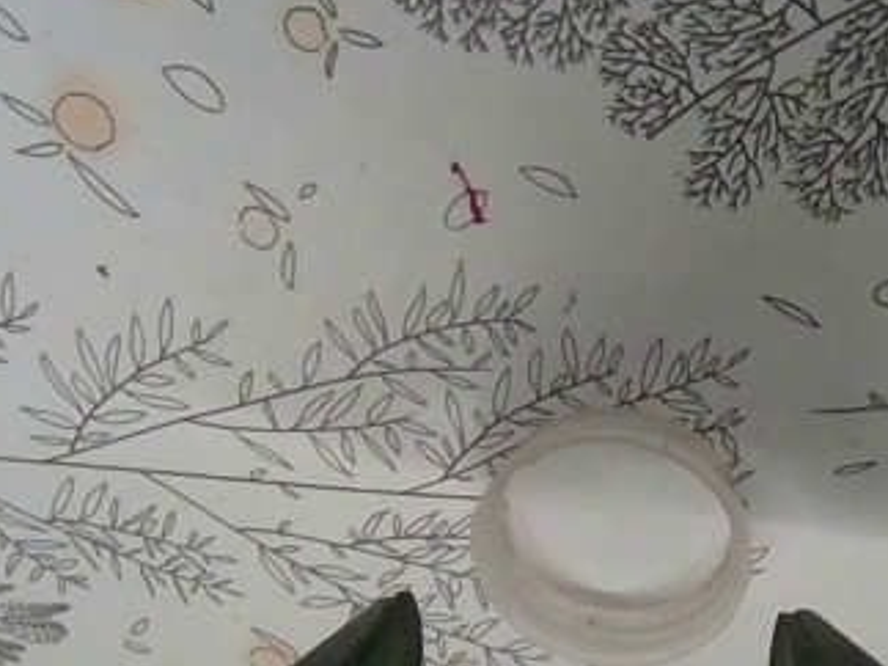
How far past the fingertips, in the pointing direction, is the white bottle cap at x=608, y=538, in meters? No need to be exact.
0.02 m.
